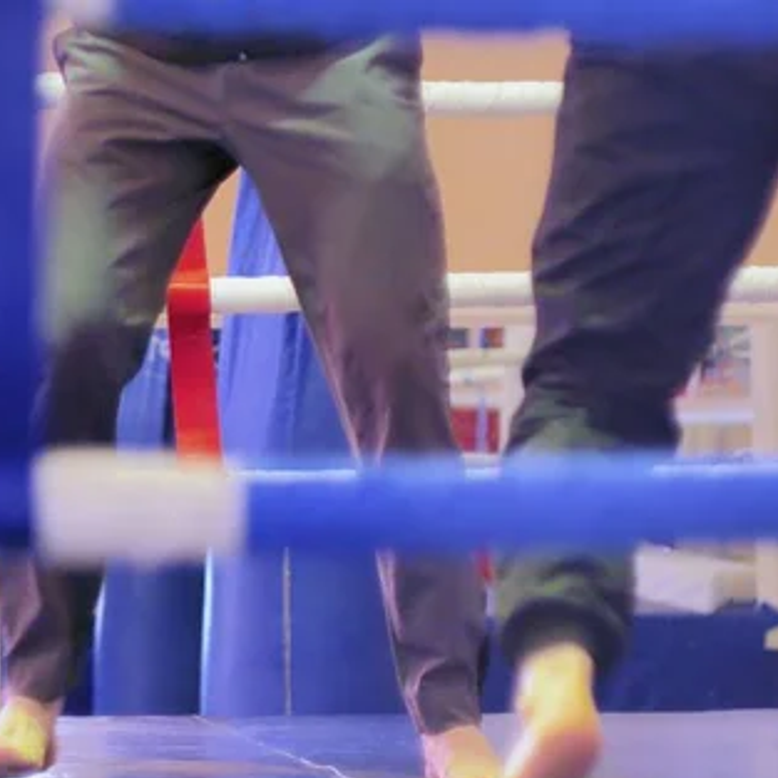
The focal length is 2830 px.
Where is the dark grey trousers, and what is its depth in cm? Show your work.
Pixel: (334, 267)
Edges: (219, 63), (339, 674)
Apparent size = sqrt((339 - 219)^2 + (674 - 63)^2) = 623 px
Physical size: about 92.0 cm
Depth = focal length * physical size / apparent size = 2830 * 92.0 / 623 = 417.9 cm
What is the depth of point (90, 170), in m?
4.205
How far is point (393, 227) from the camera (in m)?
4.151
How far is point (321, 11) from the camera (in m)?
2.964
